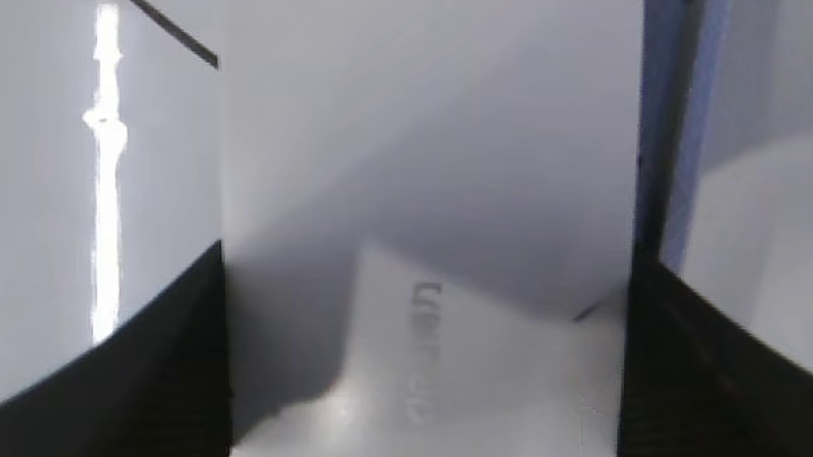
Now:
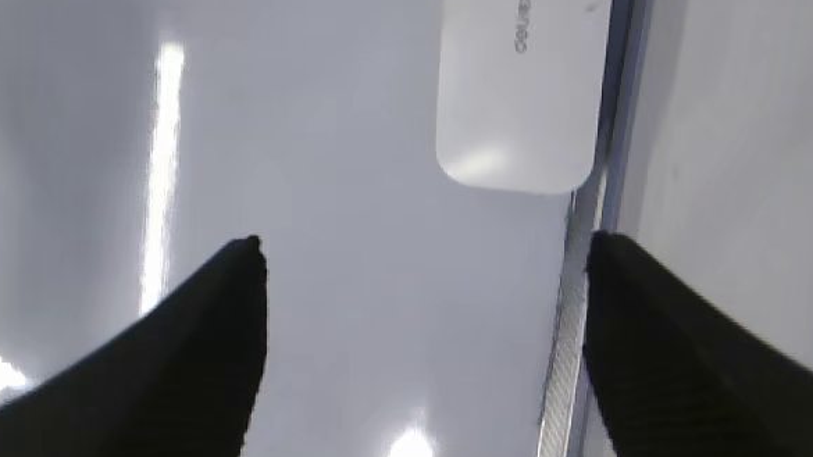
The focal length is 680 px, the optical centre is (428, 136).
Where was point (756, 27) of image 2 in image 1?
out of view
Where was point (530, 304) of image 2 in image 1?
out of view
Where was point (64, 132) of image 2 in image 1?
out of view
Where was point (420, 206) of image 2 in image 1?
out of view
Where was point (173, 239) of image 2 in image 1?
out of view
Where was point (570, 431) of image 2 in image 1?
out of view
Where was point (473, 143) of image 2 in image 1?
out of view
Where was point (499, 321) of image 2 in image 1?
out of view
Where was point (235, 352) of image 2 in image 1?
on the gripper
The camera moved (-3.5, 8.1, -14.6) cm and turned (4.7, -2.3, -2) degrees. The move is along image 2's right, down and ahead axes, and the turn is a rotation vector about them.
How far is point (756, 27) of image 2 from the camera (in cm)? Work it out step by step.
In image 1: out of view, so can't triangulate
Estimated depth: about 27.2 cm
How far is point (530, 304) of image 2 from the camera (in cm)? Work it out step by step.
In image 1: out of view, so can't triangulate
Estimated depth: about 29.8 cm
